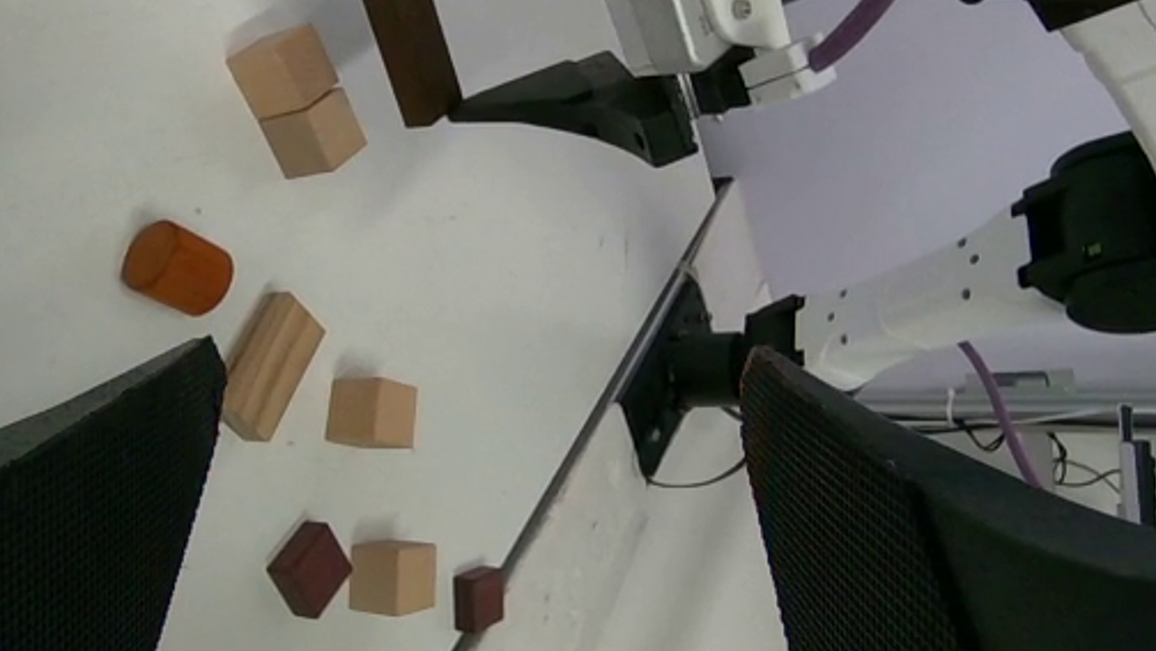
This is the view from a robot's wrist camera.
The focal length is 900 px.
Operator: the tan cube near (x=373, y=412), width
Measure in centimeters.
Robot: around 4.0 cm
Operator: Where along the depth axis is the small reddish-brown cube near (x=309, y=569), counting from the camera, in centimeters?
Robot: around 39.0 cm
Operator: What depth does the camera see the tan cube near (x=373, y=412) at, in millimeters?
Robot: around 416 mm
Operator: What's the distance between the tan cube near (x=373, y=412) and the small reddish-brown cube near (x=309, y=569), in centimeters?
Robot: around 7.3 cm
